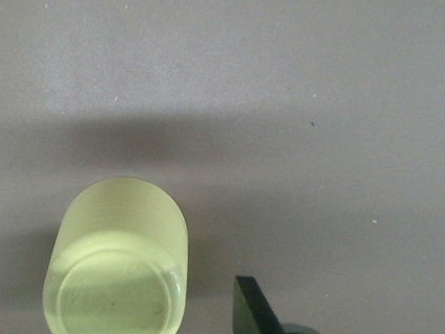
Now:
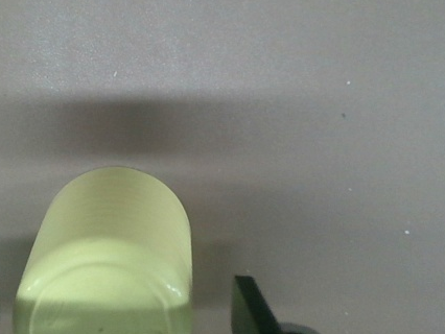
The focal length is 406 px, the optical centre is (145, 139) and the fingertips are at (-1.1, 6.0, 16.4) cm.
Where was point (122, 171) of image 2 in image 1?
[126, 180]
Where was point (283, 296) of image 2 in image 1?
[269, 283]
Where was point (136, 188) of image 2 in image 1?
[138, 193]
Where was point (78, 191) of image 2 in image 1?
[90, 197]
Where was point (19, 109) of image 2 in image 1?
[34, 131]
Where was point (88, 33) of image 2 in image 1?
[91, 66]
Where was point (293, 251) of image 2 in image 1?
[277, 243]
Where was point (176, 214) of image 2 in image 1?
[173, 214]
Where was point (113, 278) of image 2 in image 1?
[122, 262]
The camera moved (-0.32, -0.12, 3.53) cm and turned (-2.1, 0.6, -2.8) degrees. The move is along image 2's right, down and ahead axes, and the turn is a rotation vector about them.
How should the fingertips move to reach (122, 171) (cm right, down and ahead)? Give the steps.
In image 1: (126, 180)
Lens distortion: small
Corrected for the turn = (126, 180) rotated by (2.1, -0.6, 2.8) degrees = (120, 164)
Parallax in y = 164 - 171 = -7 px, too small to triangulate
Depth ≈ 19.4 cm
Right of the camera = (x - centre x) · depth / focal length = (122 - 145) · 19.4 / 406 = -1.1 cm
Down from the camera = (y - centre y) · depth / focal length = (171 - 139) · 19.4 / 406 = 1.5 cm
Offset = (right, down, depth) - fingertips = (-1.1, 1.5, 19.4) - (-1.1, 6.0, 16.4) = (0.0, -4.5, 3.0) cm
Between the fingers? no
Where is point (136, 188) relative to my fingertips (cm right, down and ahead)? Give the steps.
In image 1: (138, 193)
Lens distortion: small
Corrected for the turn = (138, 193) rotated by (2.1, -0.6, 2.8) degrees = (132, 177)
Parallax in y = 177 - 188 = -11 px
Pixels from centre = 177 - 139 = 38 px
Depth = (focal length · move down - pixels from centre · move ahead) / parallax = (406 · (-0.12) - 38 · 3.53) / (-11) = (-48.72 - 134.14) / (-11) = -182.86 / (-11) = 16.6 cm
Right of the camera = (x - centre x) · depth / focal length = (136 - 145) · 16.6 / 406 = -0.4 cm
Down from the camera = (y - centre y) · depth / focal length = (188 - 139) · 16.6 / 406 = 2.0 cm
Offset = (right, down, depth) - fingertips = (-0.4, 2.0, 16.6) - (-1.1, 6.0, 16.4) = (0.7, -4.0, 0.2) cm
Between the fingers? no
